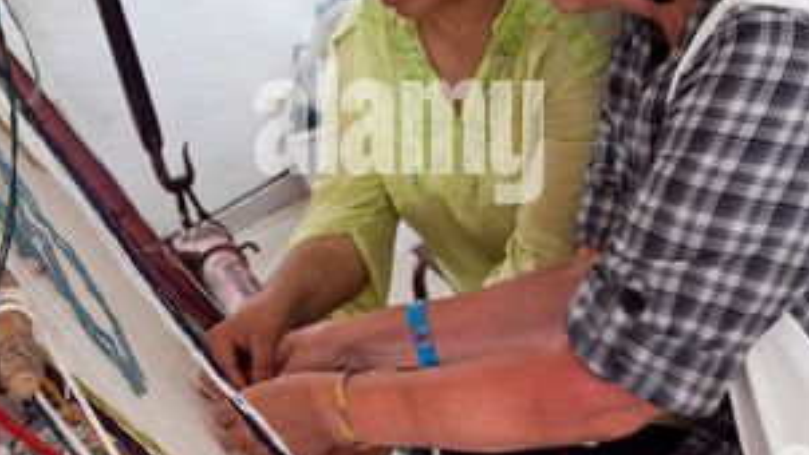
Report the point-to-point distance between the woman wearing white headscarf at (432, 135) and the green blouse at (459, 140).

approximately 0.05 m

which is deeper the spot at (756, 148) or the woman wearing white headscarf at (432, 135)

the woman wearing white headscarf at (432, 135)

Report the depth value at the green blouse.

approximately 1.63 m

What's the z-distance of the spot at (494, 54) from the camera?

approximately 1.60 m

What depth would a depth sensor at the camera report for the spot at (504, 194)?

approximately 1.61 m

Q: distance between the spot at (411, 49) and the spot at (756, 148)?

approximately 0.70 m

Tell me the distance between the spot at (494, 54) and the spot at (504, 194).

approximately 0.17 m

